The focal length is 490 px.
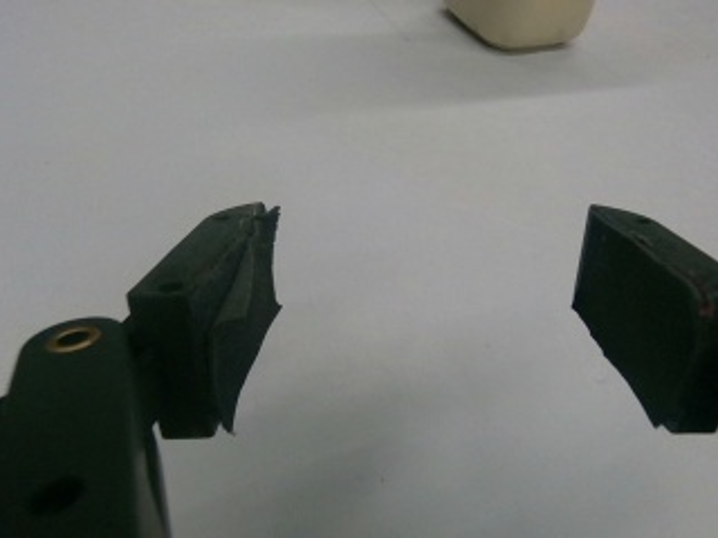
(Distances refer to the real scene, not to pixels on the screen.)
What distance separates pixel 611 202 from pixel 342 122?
13.0 cm

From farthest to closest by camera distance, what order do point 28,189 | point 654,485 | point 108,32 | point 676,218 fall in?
point 108,32 > point 676,218 > point 28,189 > point 654,485

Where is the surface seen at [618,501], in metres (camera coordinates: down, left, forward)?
(0.063, -0.071, 0.126)

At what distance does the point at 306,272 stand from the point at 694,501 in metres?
0.135

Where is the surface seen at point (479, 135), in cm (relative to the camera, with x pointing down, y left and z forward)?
(-6.6, -6.0, 23.6)

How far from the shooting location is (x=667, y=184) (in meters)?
0.225

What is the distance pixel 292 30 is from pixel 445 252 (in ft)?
0.614

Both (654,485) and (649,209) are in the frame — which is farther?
(649,209)

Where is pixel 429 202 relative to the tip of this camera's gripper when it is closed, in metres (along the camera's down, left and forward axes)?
(-0.023, -0.015, 0.093)

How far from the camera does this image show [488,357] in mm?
153

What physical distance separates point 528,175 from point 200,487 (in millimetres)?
179

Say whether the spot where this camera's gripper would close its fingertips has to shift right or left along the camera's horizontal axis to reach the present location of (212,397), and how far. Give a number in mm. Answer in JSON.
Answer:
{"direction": "left", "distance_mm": 38}

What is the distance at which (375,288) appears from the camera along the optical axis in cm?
16.7

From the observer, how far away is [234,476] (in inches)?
4.87

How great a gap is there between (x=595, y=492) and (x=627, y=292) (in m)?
0.070

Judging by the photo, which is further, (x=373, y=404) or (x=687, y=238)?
(x=687, y=238)

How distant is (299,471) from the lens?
125mm

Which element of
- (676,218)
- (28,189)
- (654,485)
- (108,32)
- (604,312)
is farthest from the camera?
(108,32)

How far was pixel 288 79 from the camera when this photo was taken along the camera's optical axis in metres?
0.252

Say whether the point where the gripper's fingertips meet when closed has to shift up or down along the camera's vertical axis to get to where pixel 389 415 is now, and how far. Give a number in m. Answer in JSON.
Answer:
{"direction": "down", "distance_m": 0.046}

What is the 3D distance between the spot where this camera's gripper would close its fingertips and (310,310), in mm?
63

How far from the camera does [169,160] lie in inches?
7.91

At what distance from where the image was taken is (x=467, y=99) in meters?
0.258

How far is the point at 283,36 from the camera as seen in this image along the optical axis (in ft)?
0.931

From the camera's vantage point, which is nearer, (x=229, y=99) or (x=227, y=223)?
(x=227, y=223)

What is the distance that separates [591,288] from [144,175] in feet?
0.544

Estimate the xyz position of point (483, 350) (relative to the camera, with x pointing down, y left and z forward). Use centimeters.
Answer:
(2.6, -4.0, 15.4)
